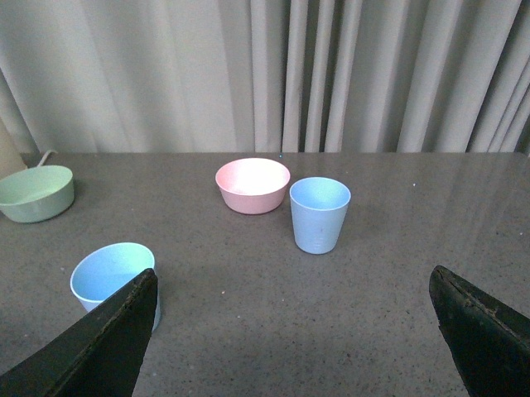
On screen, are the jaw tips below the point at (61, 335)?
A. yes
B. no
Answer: B
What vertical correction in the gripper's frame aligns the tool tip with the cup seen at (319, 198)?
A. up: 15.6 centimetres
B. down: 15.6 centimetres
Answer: B
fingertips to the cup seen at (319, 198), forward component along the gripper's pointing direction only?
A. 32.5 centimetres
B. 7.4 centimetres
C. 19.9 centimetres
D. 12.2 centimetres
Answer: A
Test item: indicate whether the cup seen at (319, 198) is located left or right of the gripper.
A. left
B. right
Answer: B
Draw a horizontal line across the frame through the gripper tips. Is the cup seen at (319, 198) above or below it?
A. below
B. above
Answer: B
